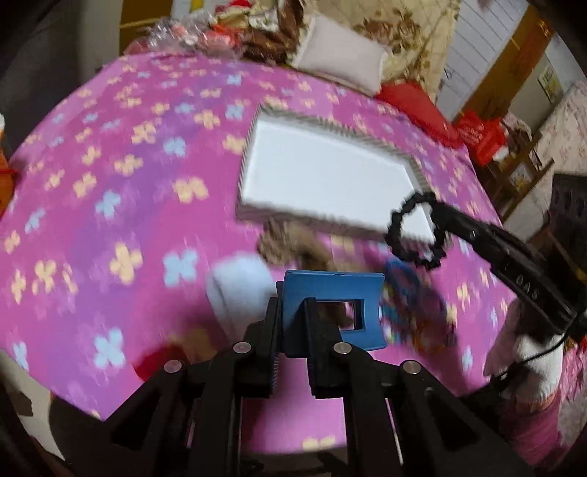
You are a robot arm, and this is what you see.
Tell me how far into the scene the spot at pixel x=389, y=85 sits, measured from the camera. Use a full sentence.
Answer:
In camera coordinates, the spot at pixel x=389, y=85 has a depth of 30 inches.
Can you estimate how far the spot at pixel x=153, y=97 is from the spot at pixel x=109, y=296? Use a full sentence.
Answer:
Going straight from the spot at pixel x=109, y=296 to the spot at pixel x=153, y=97 covers 16 inches.
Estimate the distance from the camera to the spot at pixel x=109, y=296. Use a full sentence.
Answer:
From where the picture was taken, the spot at pixel x=109, y=296 is about 6 inches away.
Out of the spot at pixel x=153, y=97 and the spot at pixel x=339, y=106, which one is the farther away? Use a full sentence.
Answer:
Of the spot at pixel x=153, y=97 and the spot at pixel x=339, y=106, the one sitting further away is the spot at pixel x=339, y=106.
